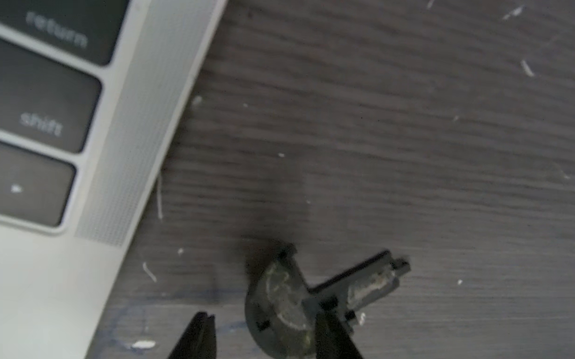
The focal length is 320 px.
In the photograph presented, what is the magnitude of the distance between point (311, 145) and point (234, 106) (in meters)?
0.02

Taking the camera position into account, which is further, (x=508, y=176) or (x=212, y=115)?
(x=508, y=176)

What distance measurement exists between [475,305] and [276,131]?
12.7cm

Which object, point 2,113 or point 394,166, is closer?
point 2,113

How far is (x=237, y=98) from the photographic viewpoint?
7.4 cm

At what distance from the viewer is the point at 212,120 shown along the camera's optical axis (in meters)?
0.07

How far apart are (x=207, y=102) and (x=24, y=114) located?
37 mm

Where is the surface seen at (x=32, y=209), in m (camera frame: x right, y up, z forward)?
(-0.059, -0.006, 0.071)

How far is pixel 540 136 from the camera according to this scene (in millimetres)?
110

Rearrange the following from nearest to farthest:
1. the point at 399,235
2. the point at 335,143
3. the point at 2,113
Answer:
1. the point at 2,113
2. the point at 335,143
3. the point at 399,235

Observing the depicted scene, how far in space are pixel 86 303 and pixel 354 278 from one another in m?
0.09

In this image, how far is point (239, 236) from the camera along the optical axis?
0.313 feet

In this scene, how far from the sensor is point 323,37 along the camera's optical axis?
73mm

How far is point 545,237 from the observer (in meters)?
0.14

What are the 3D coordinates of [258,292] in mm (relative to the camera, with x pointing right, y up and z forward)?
(-10, -33, 105)

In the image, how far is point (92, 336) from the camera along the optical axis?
0.09 m

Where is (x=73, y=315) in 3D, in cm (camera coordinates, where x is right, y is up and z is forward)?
(-5.9, -3.5, 8.8)

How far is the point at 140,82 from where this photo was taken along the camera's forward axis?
0.208ft

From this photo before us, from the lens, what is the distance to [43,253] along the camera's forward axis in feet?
0.25

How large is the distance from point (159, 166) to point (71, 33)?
31 mm

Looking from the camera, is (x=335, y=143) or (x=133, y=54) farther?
(x=335, y=143)

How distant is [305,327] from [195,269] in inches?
1.86

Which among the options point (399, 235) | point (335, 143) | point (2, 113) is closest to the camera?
point (2, 113)
